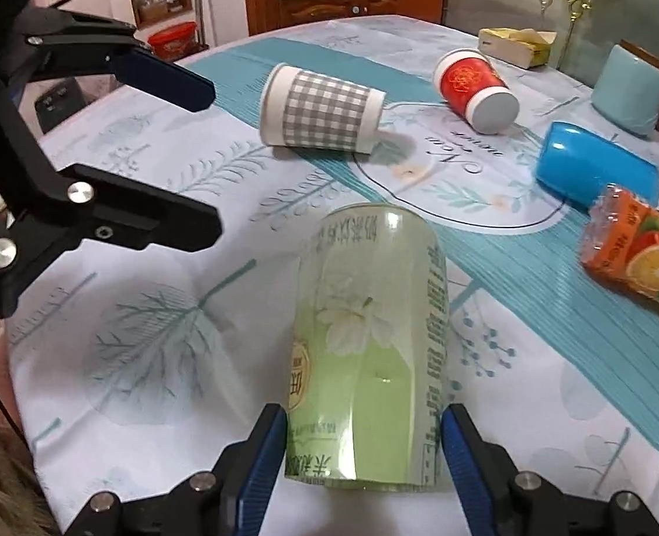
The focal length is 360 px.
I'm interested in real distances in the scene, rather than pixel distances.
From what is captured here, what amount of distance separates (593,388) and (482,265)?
0.100m

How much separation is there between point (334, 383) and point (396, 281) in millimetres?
39

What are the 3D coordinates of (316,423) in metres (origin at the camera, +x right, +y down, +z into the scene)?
(-0.005, 0.046, 0.100)

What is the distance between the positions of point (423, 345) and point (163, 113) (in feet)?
1.352

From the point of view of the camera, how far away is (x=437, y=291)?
0.123 m

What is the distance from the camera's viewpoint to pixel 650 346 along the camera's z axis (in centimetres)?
16.0

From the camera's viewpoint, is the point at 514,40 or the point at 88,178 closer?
the point at 88,178

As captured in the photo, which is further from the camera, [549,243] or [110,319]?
[549,243]

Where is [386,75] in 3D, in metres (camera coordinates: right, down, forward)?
(0.066, -0.249, 0.406)

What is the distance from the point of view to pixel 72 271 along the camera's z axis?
220mm

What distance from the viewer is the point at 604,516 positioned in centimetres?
5.0

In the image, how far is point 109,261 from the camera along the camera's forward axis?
22.2cm

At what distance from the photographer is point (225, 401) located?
15.7cm

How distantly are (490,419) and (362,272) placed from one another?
9.8 cm

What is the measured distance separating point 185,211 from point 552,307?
0.197m

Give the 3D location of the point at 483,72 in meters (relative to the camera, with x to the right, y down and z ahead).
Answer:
(0.138, -0.192, 0.281)

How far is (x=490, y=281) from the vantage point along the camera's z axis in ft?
0.643

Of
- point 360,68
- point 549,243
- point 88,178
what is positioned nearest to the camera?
point 88,178

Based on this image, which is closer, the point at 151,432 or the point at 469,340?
the point at 151,432

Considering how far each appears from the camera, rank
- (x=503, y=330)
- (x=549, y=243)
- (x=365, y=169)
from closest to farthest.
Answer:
(x=503, y=330) < (x=549, y=243) < (x=365, y=169)

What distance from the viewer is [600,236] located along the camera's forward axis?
17.4 centimetres

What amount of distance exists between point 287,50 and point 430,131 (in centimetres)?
34.3

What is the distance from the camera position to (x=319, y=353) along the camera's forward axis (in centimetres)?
11.1
